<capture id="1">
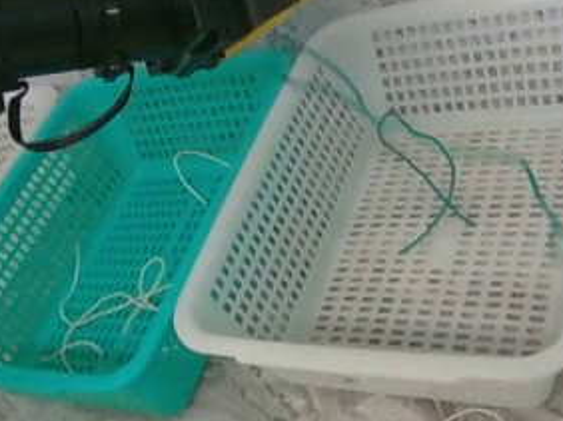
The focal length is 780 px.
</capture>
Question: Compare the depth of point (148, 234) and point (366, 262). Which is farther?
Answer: Point (148, 234) is the more distant one.

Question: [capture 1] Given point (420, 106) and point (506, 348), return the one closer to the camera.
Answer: Point (506, 348) sits closer.

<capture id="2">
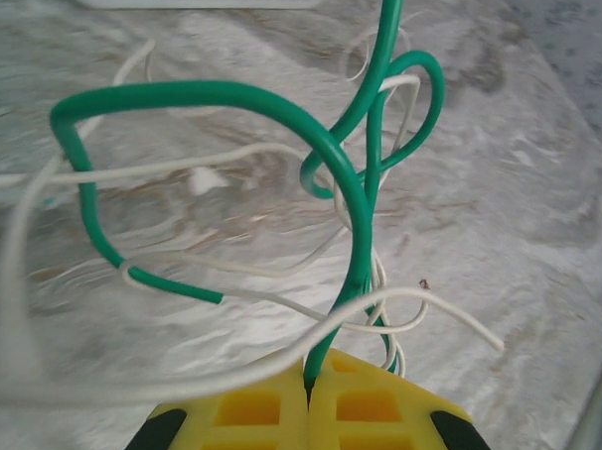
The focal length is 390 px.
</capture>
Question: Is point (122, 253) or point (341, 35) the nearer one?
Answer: Point (122, 253) is in front.

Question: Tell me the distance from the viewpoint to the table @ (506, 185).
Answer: Looks like 38.7 cm.

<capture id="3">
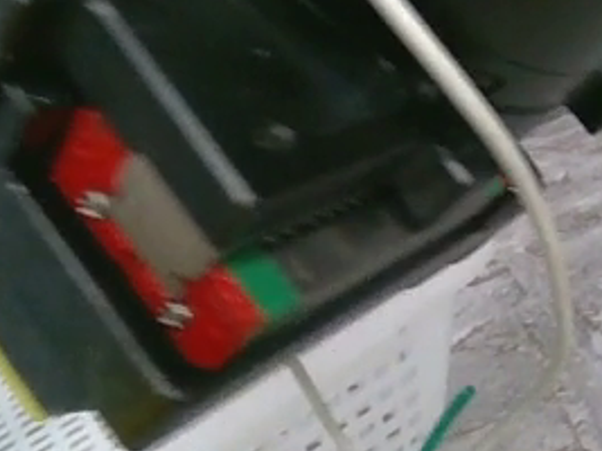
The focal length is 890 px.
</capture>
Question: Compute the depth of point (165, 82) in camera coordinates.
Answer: The depth is 6.5 cm.

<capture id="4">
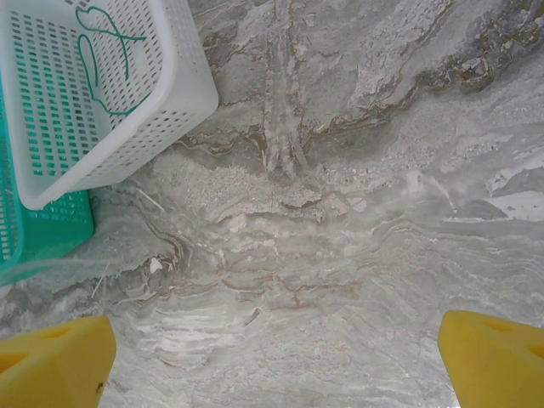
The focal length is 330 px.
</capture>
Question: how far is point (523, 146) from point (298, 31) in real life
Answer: 21.1 cm

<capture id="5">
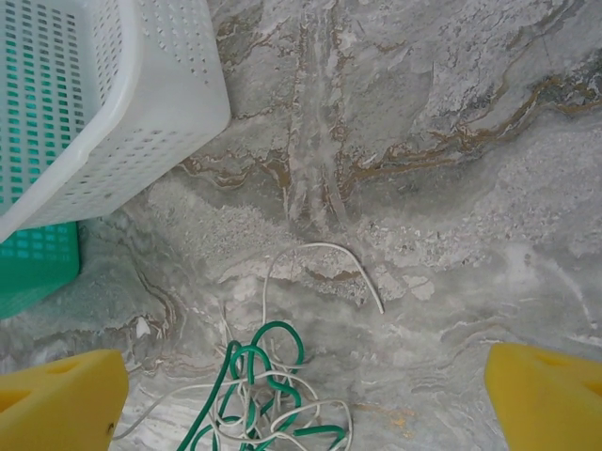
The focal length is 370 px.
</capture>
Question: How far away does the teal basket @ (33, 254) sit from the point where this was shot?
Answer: Maybe 35.9 cm.

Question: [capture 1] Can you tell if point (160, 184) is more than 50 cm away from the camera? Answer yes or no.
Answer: Yes

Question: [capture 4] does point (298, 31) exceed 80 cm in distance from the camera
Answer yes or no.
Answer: No

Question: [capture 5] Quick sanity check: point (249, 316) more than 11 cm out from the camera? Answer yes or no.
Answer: Yes

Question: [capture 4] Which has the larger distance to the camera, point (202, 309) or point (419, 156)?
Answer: I think point (202, 309).

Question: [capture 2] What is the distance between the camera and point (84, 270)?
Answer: Approximately 18.1 cm.

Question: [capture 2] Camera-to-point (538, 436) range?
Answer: Close to 28.3 cm.

